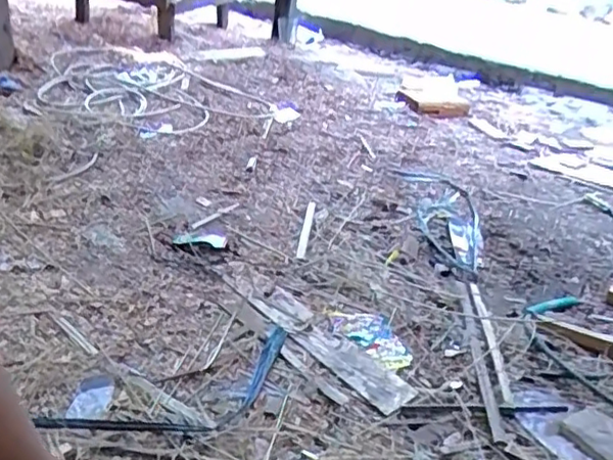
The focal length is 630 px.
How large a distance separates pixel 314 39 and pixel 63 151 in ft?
4.24

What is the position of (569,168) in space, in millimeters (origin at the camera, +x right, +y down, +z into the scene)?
(678, -159, 1625)

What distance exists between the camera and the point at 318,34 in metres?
2.31

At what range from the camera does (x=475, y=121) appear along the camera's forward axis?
1.80 meters

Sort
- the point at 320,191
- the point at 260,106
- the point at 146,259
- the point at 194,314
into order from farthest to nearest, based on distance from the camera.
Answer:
the point at 260,106 → the point at 320,191 → the point at 146,259 → the point at 194,314

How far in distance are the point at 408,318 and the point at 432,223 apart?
1.115 ft

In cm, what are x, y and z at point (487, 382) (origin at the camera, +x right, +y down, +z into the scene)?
(24.8, 20.9, 86.4)

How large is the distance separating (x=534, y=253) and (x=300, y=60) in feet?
3.26

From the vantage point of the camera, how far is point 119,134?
1.37 metres

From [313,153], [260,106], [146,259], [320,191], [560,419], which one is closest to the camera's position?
[560,419]

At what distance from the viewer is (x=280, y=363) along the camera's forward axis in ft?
2.83

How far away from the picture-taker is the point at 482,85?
6.842 feet

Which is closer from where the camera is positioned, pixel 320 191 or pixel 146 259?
pixel 146 259

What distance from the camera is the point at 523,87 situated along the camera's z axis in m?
1.99

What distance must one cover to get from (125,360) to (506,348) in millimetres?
551

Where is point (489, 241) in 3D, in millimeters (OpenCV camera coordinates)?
(371, 24, 1277)

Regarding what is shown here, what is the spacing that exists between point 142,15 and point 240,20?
0.50m

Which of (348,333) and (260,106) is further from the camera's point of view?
(260,106)

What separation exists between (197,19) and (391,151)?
116.2 cm

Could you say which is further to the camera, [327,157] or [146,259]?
[327,157]

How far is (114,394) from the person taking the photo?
0.79m

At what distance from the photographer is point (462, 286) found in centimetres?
110.0

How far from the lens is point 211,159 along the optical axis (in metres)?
1.36
